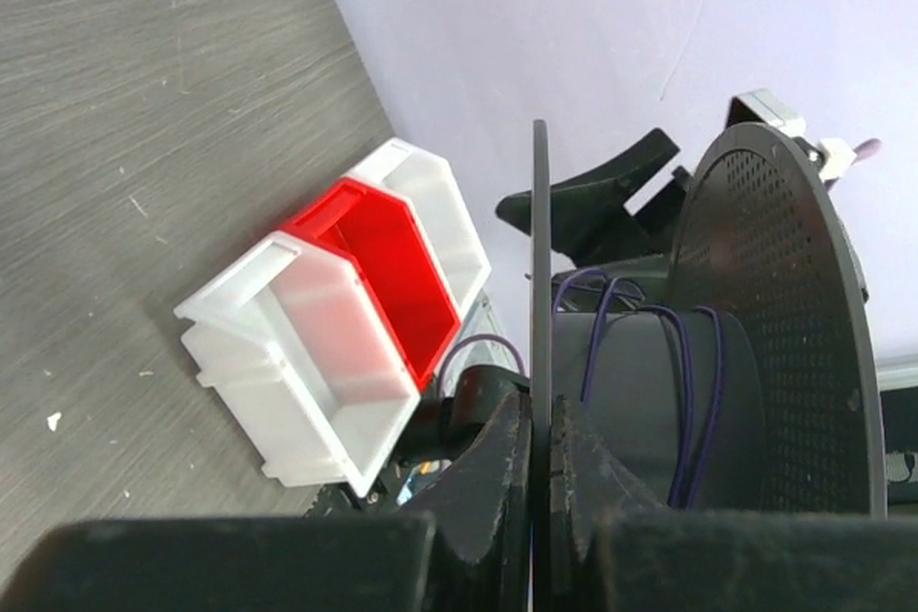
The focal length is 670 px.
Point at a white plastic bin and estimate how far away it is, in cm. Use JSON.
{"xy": [329, 382], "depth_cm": 59.0}
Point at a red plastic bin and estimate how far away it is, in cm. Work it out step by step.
Location: (359, 221)
Opposite edges: (325, 193), (450, 339)
Apparent span = √((450 − 325)² + (339 − 193)²) = 192 px
True span ≈ 18.2 cm
Depth = focal length × true span / apparent span = 670 × 18.2 / 192 = 63.5 cm
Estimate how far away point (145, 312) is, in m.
0.439
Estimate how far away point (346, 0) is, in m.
0.738
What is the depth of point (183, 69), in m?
0.505
